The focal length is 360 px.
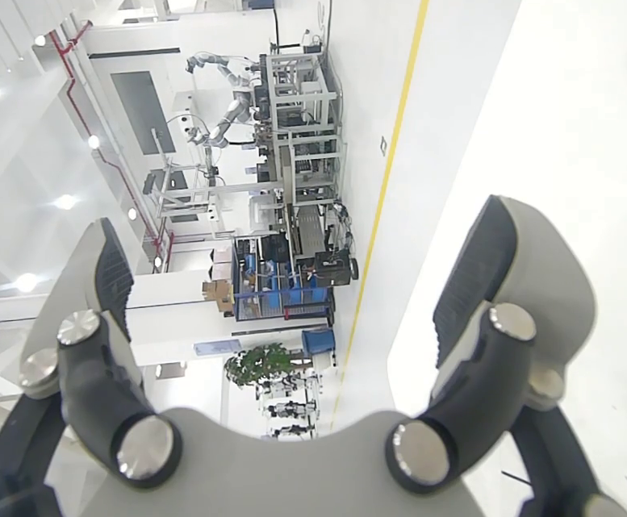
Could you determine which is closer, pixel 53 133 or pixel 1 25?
pixel 1 25

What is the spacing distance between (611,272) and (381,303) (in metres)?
3.218

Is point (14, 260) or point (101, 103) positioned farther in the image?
point (101, 103)

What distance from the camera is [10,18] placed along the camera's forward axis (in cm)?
362.9

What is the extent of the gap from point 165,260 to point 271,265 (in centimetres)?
295.3

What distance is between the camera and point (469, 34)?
1.499 m

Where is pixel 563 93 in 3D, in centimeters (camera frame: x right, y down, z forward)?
(19.1, -12.8, 27.1)

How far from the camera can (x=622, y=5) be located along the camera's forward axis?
214 millimetres

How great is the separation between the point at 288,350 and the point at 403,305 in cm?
391.8

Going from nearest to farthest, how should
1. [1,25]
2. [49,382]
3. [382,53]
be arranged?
[49,382]
[382,53]
[1,25]

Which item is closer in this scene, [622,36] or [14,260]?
[622,36]

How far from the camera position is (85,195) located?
602.2cm

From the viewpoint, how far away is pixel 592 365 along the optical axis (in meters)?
0.302

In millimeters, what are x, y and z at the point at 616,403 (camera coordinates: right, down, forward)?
(207, 95, 288)

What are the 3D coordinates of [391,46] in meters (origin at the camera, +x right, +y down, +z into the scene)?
(0.550, -1.497, 2.333)

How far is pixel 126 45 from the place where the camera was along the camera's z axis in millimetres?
5553

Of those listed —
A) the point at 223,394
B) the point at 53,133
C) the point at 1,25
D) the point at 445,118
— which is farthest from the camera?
the point at 223,394

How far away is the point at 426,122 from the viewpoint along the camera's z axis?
203.3cm

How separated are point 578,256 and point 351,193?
3839 millimetres

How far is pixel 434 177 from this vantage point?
2.048 m

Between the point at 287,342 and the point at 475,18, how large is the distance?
219.67 inches

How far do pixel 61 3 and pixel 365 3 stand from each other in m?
4.472

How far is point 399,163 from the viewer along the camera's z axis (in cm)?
254.1
